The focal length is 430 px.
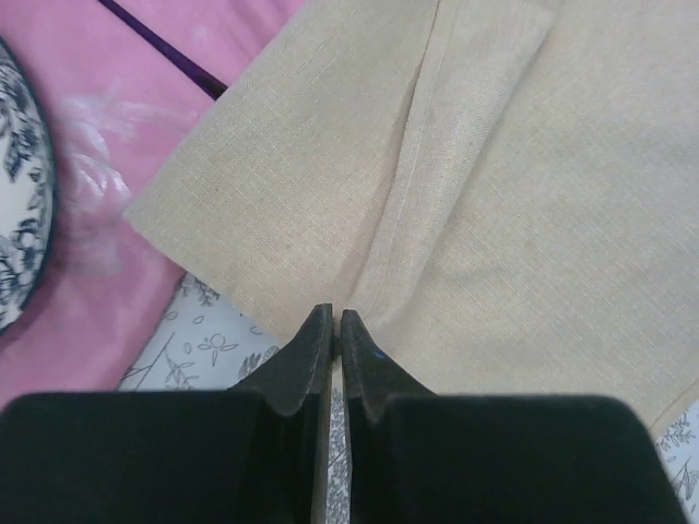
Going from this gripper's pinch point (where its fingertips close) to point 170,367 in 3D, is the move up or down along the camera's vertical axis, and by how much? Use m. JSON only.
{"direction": "down", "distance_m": 0.040}

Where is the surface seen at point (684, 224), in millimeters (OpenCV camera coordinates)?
(196, -24, 241)

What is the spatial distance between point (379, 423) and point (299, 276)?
0.177 metres

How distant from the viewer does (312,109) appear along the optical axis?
0.698ft

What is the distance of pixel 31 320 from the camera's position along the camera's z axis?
9.03 inches

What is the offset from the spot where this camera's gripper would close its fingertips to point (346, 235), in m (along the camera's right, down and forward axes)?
(0.004, -0.033, 0.068)

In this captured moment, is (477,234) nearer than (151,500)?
No

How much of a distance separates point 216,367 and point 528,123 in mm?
220

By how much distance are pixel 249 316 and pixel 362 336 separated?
0.119m

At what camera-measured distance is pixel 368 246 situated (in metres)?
0.216

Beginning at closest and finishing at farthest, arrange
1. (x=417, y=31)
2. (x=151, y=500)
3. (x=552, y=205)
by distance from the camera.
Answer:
(x=151, y=500)
(x=417, y=31)
(x=552, y=205)

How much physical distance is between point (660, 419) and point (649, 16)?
22.7 centimetres

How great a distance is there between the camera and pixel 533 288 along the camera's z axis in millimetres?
239

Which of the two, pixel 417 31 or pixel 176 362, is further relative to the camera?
pixel 176 362

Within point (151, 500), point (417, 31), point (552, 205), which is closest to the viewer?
point (151, 500)

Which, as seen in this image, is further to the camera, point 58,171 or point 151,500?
point 58,171

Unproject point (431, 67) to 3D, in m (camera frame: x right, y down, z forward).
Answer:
(0.046, -0.101, 0.216)

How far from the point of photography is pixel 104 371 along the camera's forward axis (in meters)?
0.234

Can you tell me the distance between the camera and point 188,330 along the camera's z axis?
0.242m

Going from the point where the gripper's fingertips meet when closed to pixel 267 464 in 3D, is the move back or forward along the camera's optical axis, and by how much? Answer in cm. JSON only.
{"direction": "back", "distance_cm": 11.1}

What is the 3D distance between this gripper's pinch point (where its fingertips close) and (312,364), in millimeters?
57

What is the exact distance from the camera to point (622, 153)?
0.770 feet

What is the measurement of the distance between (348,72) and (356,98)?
0.51 inches

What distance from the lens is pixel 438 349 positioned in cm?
23.6

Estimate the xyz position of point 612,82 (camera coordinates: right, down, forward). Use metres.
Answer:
(0.148, -0.100, 0.231)

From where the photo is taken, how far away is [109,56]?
0.721ft

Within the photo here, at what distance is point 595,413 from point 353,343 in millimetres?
76
